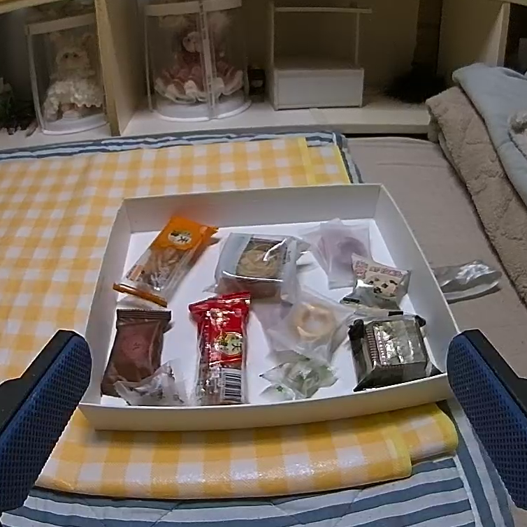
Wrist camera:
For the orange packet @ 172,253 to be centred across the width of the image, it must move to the right.
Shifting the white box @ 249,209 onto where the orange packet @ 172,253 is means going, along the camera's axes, 3.1 in to the left, 1.8 in down and 2.6 in back.
